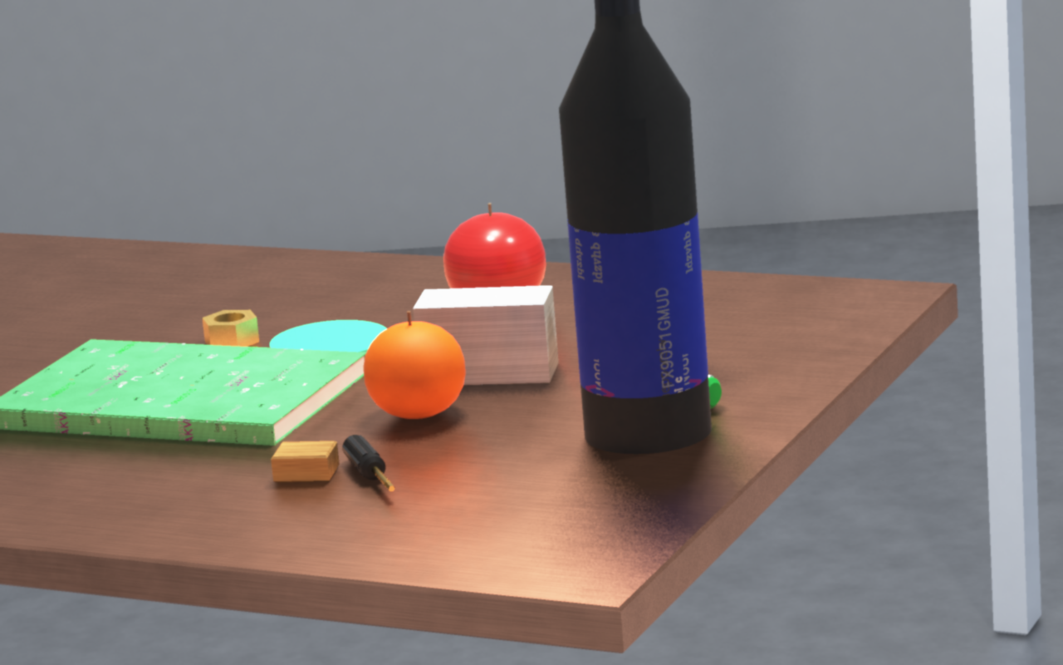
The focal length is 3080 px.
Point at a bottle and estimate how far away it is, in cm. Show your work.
Pixel: (634, 242)
Edges: (568, 230), (697, 221)
Apparent size = sqrt((697 - 568)^2 + (230 - 221)^2) = 129 px
Physical size ≈ 8.7 cm
Depth = focal length * physical size / apparent size = 3080 * 8.7 / 129 = 207.7 cm
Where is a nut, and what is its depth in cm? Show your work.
Pixel: (231, 328)
Edges: (203, 328), (257, 328)
Apparent size = 257 - 203 = 54 px
Physical size ≈ 4.1 cm
Depth = focal length * physical size / apparent size = 3080 * 4.1 / 54 = 233.9 cm
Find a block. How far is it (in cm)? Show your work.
Pixel: (497, 331)
Edges: (484, 287), (487, 384)
Apparent size = sqrt((487 - 484)^2 + (384 - 287)^2) = 97 px
Physical size ≈ 7.1 cm
Depth = focal length * physical size / apparent size = 3080 * 7.1 / 97 = 225.4 cm
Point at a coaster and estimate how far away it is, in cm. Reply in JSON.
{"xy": [330, 336], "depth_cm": 238.3}
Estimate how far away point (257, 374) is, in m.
2.27
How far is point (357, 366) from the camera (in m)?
2.29
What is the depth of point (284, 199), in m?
5.29
